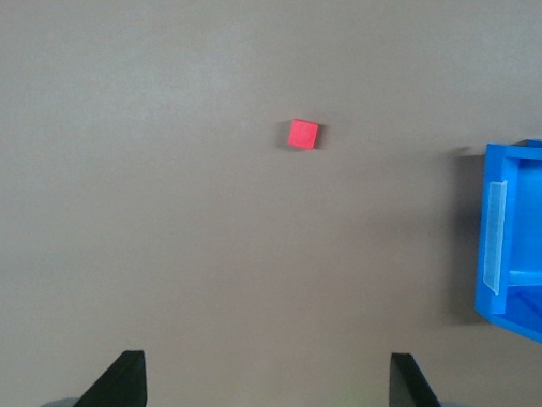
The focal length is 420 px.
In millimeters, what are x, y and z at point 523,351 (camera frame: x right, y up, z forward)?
(391, -230, 609)

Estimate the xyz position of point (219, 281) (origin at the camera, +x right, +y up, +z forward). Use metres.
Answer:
(-0.079, -0.119, 0.637)

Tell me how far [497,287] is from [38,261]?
2.227 feet

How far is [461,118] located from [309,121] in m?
0.20

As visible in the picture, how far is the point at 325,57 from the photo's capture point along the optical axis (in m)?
0.55

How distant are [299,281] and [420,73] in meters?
0.34

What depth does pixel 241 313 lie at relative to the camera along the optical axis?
645mm

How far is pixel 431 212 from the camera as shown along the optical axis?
1.896 feet

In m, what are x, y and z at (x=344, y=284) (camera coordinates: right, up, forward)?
(0.111, -0.122, 0.617)

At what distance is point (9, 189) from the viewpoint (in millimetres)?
644

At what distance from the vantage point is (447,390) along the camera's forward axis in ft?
2.09

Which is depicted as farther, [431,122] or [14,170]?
[14,170]

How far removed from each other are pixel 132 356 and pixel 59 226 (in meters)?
0.57

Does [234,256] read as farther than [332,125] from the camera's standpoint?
Yes

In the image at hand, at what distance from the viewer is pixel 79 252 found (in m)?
0.65

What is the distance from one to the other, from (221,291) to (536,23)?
564 mm

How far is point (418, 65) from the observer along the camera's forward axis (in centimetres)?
53.9

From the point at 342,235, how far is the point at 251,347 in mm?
236

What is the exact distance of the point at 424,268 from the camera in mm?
597

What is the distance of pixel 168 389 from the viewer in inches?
27.20

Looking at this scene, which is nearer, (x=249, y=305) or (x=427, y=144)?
(x=427, y=144)
